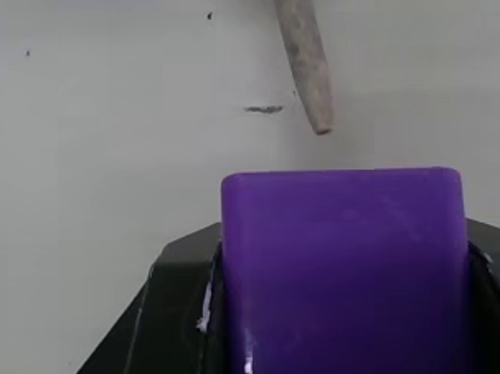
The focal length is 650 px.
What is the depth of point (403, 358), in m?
0.072
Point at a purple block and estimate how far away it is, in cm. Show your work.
Location: (344, 261)
Edge pixels: (226, 299), (465, 292)
Apparent size = √((465 − 226)² + (299 − 292)²) = 239 px
True size ≈ 2.7 cm
Distance = focal length × true size ÷ apparent size = 650 × 2.7 ÷ 239 = 7.3 cm
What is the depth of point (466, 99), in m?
0.110
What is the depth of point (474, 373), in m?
0.071
